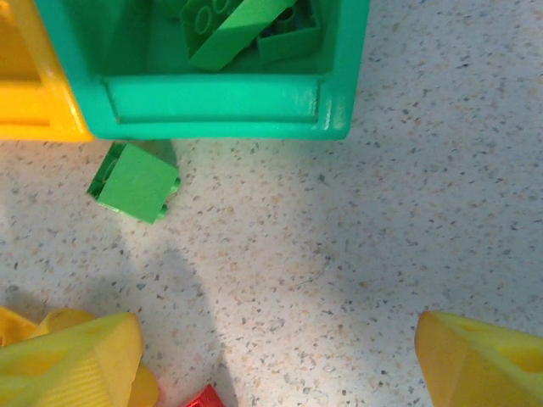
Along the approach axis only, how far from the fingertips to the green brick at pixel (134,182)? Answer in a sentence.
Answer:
Along the gripper's pointing direction, the green brick at pixel (134,182) lies ahead of the fingertips by 8 cm.
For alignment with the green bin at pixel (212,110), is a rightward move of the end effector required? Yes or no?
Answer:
No.
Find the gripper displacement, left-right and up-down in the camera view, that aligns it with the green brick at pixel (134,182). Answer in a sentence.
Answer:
To line the gripper up with the green brick at pixel (134,182), it should move 7 cm left and 1 cm up.
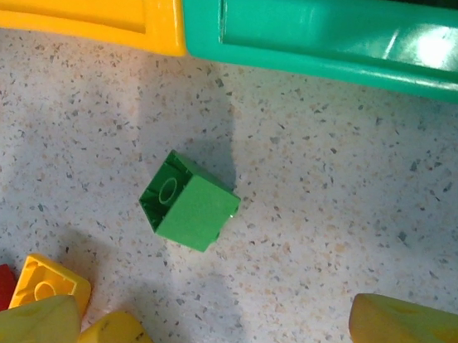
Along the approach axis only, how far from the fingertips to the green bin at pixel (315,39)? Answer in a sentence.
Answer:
Along the gripper's pointing direction, the green bin lies ahead of the fingertips by 6 cm.
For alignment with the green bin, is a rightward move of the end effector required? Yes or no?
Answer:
Yes.
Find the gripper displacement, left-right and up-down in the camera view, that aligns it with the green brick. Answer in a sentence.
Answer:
To line the gripper up with the green brick, it should move 1 cm left and 1 cm up.
